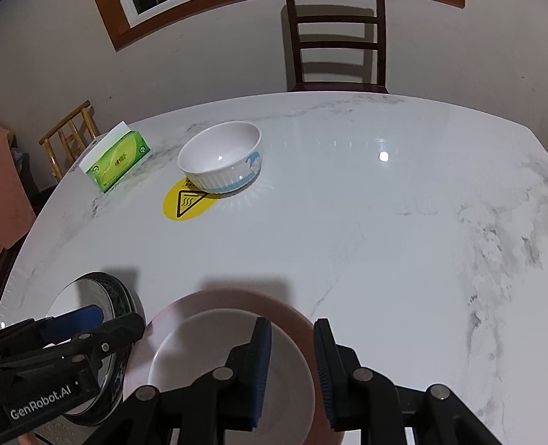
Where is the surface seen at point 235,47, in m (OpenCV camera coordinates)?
(-0.179, -0.772, 0.919)

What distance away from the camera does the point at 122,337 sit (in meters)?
0.123

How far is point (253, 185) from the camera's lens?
0.350 meters

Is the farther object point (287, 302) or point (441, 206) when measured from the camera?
point (441, 206)

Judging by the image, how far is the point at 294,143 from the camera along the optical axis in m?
0.396

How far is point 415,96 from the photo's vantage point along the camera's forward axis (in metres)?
0.930

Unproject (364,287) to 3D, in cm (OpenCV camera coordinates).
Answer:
(8.7, 6.2, 23.0)

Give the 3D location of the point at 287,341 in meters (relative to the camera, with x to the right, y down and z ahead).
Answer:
(0.008, 0.071, 0.140)

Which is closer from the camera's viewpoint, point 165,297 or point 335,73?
point 165,297

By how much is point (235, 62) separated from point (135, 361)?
3.843 ft

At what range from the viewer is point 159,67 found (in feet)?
3.283

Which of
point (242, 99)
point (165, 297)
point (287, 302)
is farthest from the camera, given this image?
point (242, 99)

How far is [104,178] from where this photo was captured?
0.429 metres

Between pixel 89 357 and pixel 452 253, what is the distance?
0.323 m

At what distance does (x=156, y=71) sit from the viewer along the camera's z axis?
1.014 metres

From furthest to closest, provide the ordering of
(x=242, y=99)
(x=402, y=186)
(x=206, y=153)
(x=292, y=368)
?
1. (x=242, y=99)
2. (x=206, y=153)
3. (x=402, y=186)
4. (x=292, y=368)

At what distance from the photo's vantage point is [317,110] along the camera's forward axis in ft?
1.494

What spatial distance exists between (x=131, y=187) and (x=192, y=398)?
1.505 feet

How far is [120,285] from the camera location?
25.8 cm

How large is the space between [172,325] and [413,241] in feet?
0.808

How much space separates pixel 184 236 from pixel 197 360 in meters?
0.193

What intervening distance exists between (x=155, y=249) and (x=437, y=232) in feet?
1.154

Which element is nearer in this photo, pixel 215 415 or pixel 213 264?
pixel 215 415
